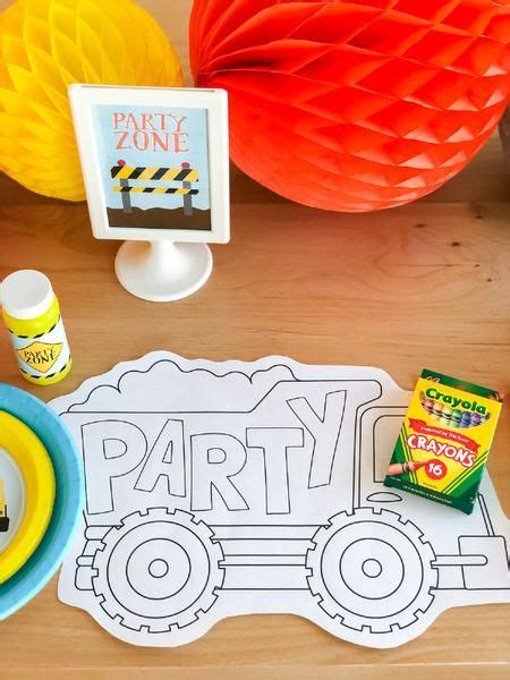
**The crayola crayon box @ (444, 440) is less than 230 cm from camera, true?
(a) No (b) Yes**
(b) Yes

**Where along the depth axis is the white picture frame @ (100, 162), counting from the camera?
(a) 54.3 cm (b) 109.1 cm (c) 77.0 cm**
(b) 109.1 cm

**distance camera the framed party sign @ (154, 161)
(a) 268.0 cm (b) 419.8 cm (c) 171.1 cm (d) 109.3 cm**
(d) 109.3 cm

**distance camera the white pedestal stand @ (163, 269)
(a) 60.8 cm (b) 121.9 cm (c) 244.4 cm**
(b) 121.9 cm

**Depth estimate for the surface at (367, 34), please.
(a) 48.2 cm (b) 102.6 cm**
(b) 102.6 cm

